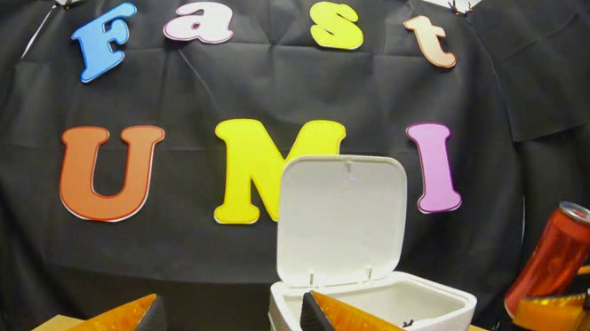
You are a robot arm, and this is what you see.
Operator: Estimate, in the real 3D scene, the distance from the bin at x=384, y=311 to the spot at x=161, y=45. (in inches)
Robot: 36.5
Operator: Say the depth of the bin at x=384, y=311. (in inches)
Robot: 14.0
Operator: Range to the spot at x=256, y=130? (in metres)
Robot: 0.724
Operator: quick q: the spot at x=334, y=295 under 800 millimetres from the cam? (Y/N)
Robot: Y
